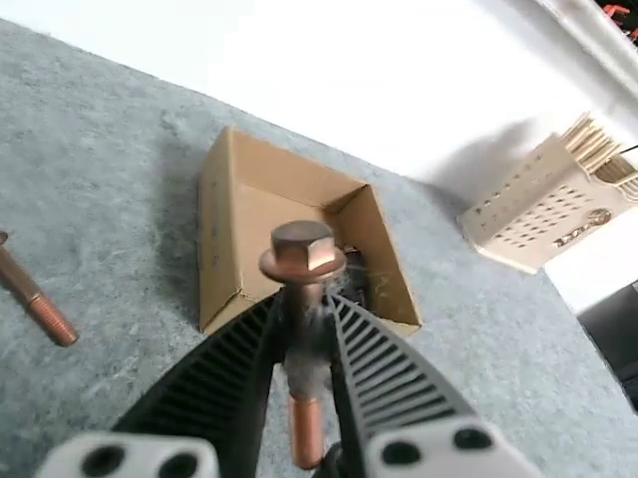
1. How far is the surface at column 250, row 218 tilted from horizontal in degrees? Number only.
2
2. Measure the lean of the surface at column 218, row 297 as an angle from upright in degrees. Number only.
1
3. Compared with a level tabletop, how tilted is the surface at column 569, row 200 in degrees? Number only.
88
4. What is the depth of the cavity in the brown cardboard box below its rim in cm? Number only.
5.0
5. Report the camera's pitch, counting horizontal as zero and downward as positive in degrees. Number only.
34
